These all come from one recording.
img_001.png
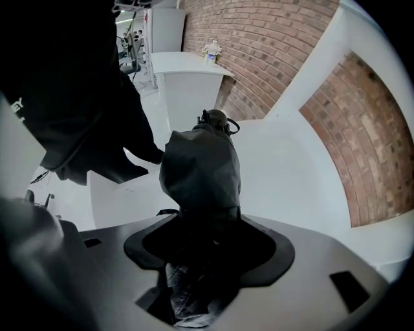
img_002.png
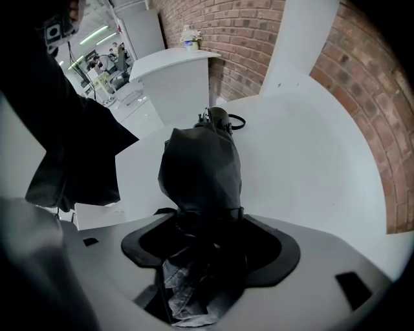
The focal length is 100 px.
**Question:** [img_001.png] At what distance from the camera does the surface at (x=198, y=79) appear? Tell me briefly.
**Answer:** Close to 575mm.

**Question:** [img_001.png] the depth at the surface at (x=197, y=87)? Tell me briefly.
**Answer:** 641mm from the camera.

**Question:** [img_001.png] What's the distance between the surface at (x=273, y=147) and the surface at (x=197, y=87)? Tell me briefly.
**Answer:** Around 721mm, point to point.

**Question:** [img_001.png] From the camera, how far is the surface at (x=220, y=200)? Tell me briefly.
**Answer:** 83mm from the camera.

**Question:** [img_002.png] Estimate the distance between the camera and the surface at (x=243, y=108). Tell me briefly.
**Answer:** Around 183mm.

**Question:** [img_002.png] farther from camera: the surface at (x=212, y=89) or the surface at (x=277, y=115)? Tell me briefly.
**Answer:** The surface at (x=212, y=89) is the farther one.

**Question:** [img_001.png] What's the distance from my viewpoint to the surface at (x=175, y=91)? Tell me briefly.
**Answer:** Estimated at 597mm.

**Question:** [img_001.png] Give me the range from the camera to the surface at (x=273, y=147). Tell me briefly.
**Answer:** 287mm, roughly.

